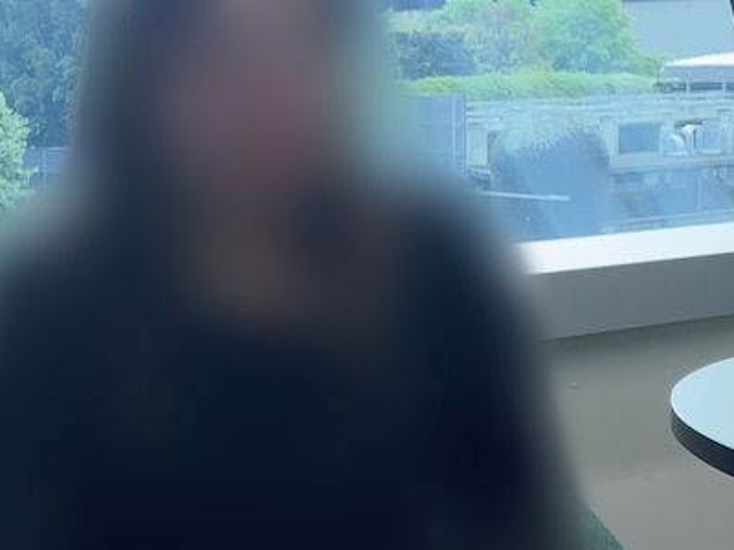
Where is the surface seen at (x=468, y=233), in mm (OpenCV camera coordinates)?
(88, -36, 1247)

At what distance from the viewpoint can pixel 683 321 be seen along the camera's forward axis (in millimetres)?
2333

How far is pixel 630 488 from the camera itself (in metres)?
2.30

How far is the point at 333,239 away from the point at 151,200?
0.16 m

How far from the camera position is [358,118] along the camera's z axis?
1220 millimetres

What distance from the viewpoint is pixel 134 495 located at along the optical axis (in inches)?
43.0

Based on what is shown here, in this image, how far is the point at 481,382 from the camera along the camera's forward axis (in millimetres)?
1203

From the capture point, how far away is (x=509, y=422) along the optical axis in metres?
1.19

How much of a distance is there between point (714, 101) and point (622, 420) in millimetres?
1425

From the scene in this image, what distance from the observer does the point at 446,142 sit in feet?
10.5

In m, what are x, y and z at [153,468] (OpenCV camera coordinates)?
(-0.17, 0.15, 1.10)

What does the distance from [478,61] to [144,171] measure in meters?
2.18

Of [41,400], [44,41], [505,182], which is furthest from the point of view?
[505,182]

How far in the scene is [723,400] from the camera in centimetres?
153

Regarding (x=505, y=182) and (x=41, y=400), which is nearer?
(x=41, y=400)

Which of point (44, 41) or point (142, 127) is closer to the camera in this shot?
point (142, 127)

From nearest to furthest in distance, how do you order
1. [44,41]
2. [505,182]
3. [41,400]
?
[41,400], [44,41], [505,182]

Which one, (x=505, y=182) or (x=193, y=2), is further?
(x=505, y=182)

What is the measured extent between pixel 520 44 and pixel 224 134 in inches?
87.6

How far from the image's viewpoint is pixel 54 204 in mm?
1142

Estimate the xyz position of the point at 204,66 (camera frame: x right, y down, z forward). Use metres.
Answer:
(-0.13, -0.17, 1.16)

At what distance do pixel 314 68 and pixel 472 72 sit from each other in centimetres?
211

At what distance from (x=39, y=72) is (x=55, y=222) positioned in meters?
1.42
